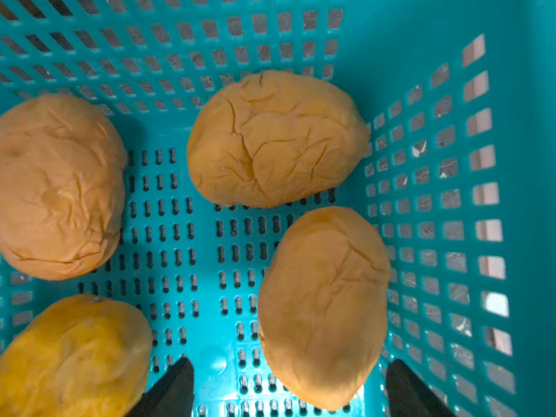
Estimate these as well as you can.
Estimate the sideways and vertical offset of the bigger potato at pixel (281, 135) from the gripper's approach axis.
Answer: Left 0.7 cm, then up 6.7 cm.
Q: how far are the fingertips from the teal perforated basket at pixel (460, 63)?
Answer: 11.3 cm.
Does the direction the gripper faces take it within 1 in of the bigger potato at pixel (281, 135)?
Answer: No.
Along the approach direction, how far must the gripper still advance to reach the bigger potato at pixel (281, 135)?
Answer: 5.5 cm.
